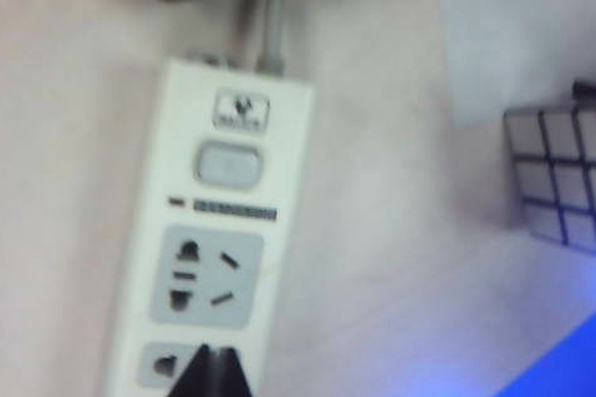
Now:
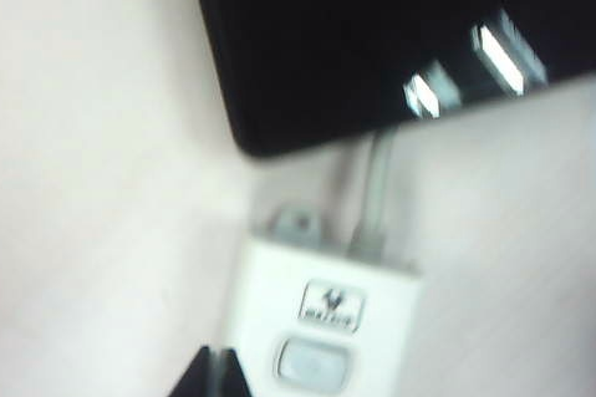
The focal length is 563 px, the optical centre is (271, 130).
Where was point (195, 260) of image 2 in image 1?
[115, 102]
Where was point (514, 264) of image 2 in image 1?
[390, 94]
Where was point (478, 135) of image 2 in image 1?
out of view
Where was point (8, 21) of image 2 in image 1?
out of view
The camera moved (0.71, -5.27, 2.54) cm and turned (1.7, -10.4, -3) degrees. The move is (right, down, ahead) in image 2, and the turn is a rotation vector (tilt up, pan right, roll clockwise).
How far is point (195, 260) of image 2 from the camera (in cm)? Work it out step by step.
In image 1: (115, 102)
Lens distortion: small
With the camera's turn undone = (115, 102) rotated by (-1.7, 10.4, 3) degrees = (222, 114)
Disparity in y = 114 - 260 = -146 px
Pixels from centre = 114 - 130 = -16 px
Depth = (focal length · move down - pixels from centre · move ahead) / disparity = (563 · (-5.27) - (-16) · 2.54) / (-146) = (-2967.01 - (-40.64)) / (-146) = -2926.37 / (-146) = 20.0 cm
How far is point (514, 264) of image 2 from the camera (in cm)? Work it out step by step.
In image 1: (390, 94)
Lens distortion: small
With the camera's turn undone = (390, 94) rotated by (-1.7, 10.4, 3) degrees = (503, 119)
Disparity in y = 119 - 264 = -145 px
Pixels from centre = 119 - 130 = -11 px
Depth = (focal length · move down - pixels from centre · move ahead) / disparity = (563 · (-5.27) - (-11) · 2.54) / (-145) = (-2967.01 - (-27.94)) / (-145) = -2939.07 / (-145) = 20.3 cm
